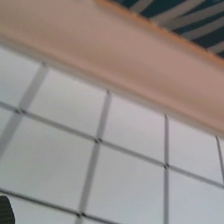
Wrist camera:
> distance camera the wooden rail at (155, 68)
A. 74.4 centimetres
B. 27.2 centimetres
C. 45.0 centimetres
C.
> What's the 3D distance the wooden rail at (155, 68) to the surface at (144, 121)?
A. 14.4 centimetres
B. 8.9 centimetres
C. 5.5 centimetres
B.
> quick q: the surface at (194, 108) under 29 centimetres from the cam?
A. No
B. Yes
A.
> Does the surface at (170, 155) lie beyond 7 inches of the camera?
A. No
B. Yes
B.
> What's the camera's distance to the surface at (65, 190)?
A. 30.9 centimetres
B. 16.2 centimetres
A.
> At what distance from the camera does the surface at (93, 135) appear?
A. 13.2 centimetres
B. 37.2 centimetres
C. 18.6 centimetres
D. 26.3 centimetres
B.
